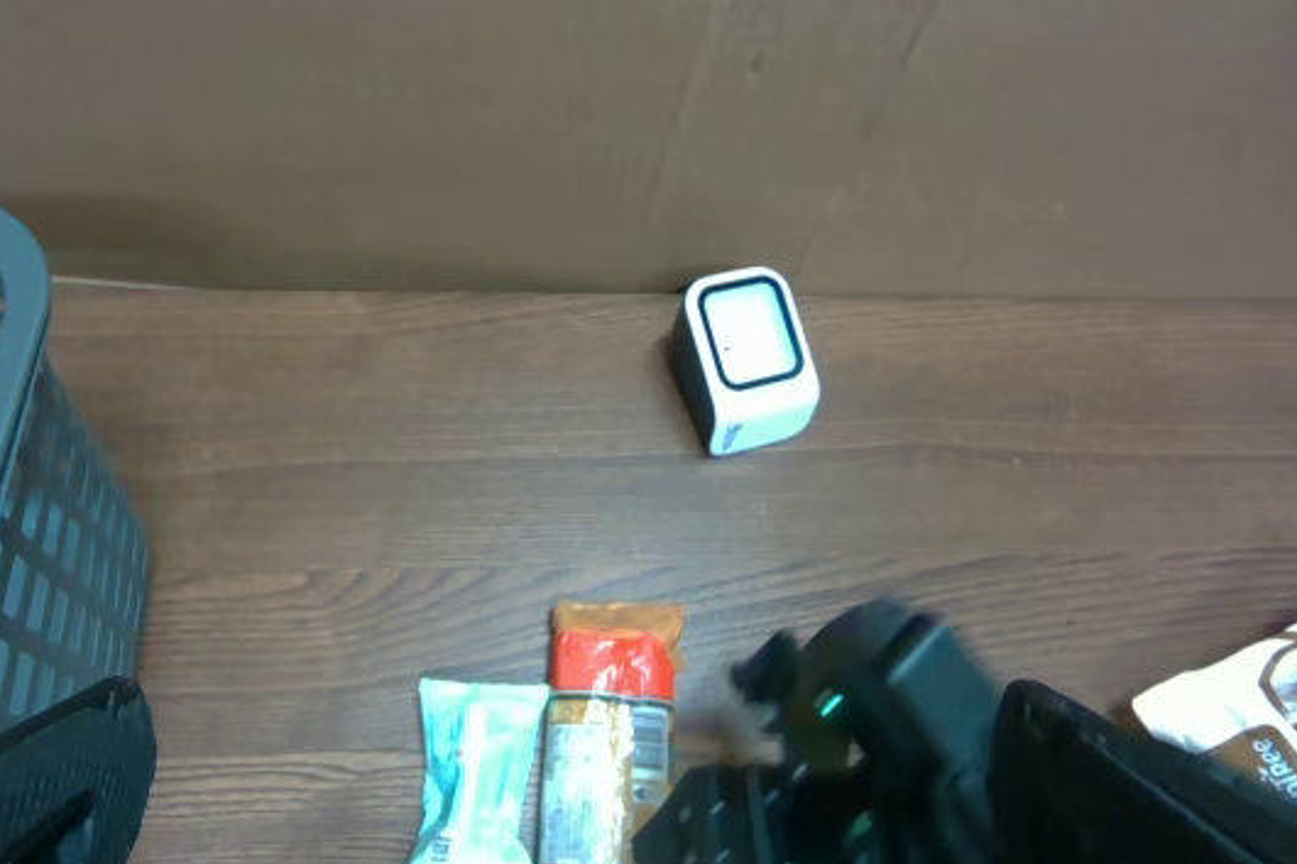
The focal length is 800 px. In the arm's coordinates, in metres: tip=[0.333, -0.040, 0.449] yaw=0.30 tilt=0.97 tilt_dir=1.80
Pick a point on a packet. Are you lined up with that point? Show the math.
Packet: at (478, 718)
Going straight down, the gripper lands at: (475, 854)
Error right in the picture ≈ -0.004 m
Error up in the picture ≈ 0.080 m
Picture right, in the arm's axes = (cos(yaw), sin(yaw)) = (cos(0.30), sin(0.30)) = (0.955, 0.296)
Picture up, in the arm's axes = (-sin(yaw), cos(yaw)) = (-0.296, 0.955)
Move = error right × picture right + error up × picture up = -0.004 × (0.955, 0.296) + 0.080 × (-0.296, 0.955) = (-0.028, 0.075) m
Goal = tip + move = (0.333, -0.040) + (-0.028, 0.075) = (0.305, 0.035) m
Length of the move = √((-0.028)² + 0.075²) = 0.080 m
Lined up (within 0.02 m)? 0.080 ≥ 0.02, so no
